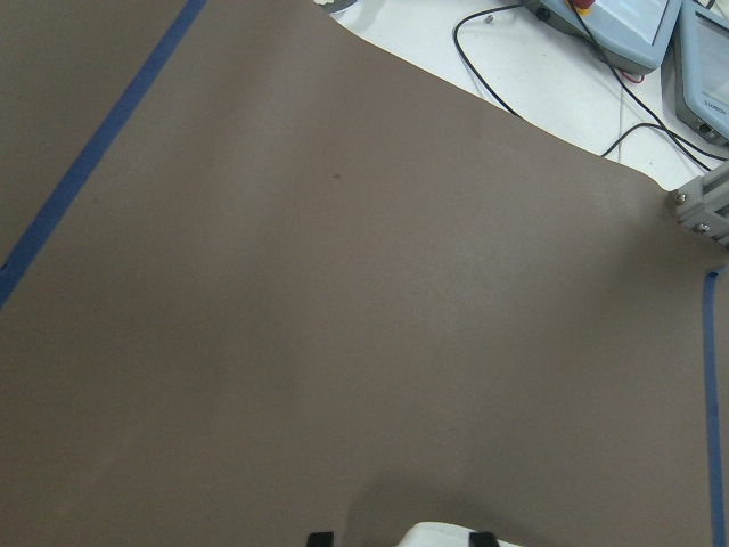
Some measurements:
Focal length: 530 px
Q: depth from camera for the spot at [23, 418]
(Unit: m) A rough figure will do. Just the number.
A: 0.21
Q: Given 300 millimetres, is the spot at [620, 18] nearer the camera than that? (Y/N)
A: N
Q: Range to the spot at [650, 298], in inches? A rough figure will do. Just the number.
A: 14
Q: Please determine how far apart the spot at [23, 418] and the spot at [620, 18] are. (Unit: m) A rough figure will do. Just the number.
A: 0.71
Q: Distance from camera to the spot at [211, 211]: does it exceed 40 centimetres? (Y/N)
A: N
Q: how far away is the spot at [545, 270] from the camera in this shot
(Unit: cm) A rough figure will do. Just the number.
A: 34
